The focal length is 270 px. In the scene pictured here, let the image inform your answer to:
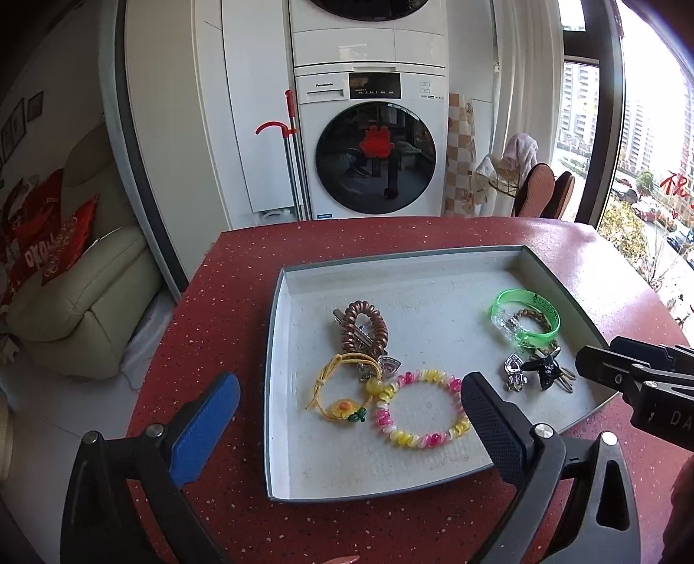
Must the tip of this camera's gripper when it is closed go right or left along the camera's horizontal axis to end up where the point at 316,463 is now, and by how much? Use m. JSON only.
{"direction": "left", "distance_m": 0.022}

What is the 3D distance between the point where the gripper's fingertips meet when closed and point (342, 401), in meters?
0.068

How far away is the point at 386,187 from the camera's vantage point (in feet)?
3.463

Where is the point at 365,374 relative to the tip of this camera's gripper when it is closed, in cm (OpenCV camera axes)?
(1.2, 2.5, 6.9)

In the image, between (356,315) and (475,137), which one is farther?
(475,137)

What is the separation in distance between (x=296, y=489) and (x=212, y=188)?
84.1 cm

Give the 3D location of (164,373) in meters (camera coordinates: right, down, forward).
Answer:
(-0.185, 0.076, 0.212)

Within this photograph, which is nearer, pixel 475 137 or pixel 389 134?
pixel 389 134

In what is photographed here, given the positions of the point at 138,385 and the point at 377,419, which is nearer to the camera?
the point at 377,419

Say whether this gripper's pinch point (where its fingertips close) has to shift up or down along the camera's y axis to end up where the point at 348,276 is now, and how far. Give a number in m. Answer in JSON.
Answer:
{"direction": "up", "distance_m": 0.056}

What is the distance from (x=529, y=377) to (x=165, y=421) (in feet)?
1.042

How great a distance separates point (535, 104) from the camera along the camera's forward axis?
0.640 m

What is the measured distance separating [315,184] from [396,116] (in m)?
0.432

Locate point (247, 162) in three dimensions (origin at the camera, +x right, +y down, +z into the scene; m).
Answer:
(-0.422, -0.549, 0.941)

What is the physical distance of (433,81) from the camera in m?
0.753

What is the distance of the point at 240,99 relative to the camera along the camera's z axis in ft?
2.486

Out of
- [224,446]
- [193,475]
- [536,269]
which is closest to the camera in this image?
[193,475]

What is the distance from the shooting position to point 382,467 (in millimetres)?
149

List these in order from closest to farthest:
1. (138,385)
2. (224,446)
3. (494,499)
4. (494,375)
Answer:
(494,499)
(224,446)
(494,375)
(138,385)

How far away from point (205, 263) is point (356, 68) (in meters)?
0.892

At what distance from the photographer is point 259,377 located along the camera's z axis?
21.2 cm

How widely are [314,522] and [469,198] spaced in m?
1.332

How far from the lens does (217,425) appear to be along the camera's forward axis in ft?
0.278

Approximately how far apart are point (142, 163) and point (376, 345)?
36.69 inches

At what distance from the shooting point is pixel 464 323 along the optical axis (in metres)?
0.234

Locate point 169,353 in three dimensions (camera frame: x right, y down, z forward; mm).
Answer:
(-189, 59, 230)

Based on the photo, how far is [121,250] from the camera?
0.653 m
